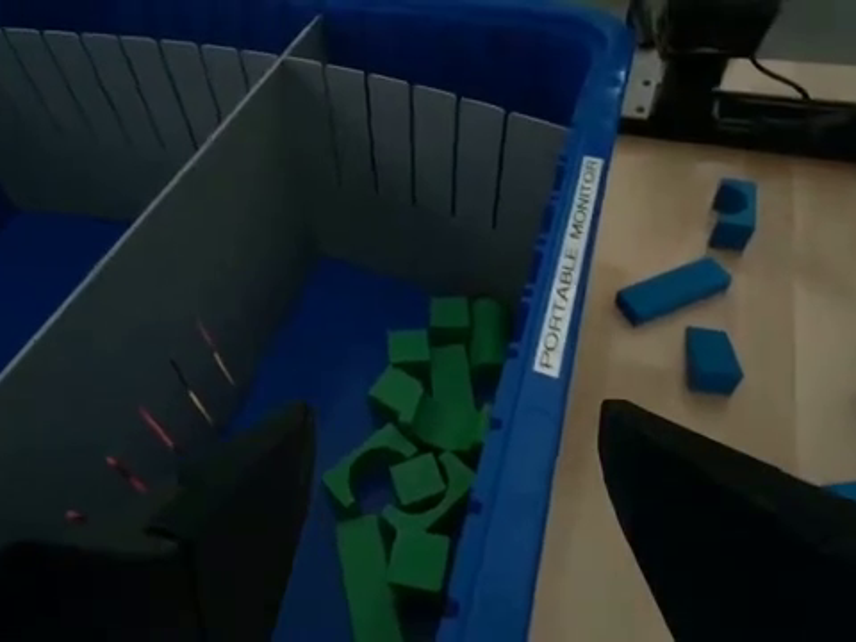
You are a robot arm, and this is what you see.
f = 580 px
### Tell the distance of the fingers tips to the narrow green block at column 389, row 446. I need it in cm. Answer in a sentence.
That's about 28.8 cm.

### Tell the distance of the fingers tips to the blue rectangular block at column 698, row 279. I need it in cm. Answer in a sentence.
That's about 42.5 cm.

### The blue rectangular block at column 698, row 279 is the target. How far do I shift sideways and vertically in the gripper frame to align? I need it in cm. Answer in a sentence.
Move 22.2 cm to the right and 6.8 cm down.

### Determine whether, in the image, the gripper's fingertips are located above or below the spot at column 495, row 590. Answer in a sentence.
In the image, the gripper's fingertips are above the spot at column 495, row 590.

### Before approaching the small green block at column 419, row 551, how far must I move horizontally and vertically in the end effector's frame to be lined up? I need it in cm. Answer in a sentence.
The sideways and vertical offset from the gripper's axis to the small green block at column 419, row 551 is 0.6 cm to the left and 16.7 cm down.

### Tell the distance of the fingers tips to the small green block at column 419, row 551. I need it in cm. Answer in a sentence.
That's about 22.8 cm.

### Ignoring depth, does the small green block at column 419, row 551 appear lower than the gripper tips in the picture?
Yes.

